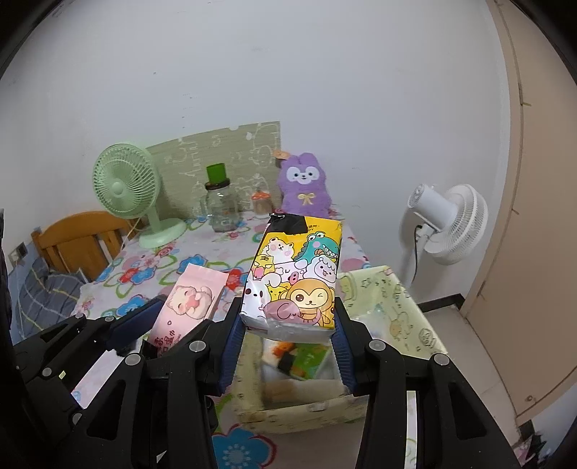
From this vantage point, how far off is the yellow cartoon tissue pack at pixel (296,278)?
10.8 centimeters
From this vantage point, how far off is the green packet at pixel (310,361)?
22.9 centimeters
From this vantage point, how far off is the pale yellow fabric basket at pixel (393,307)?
23.8 centimeters
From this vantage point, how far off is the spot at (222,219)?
58.2 centimeters
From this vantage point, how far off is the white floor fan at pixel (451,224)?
54.4 centimeters
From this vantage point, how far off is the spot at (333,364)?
22.6 centimeters
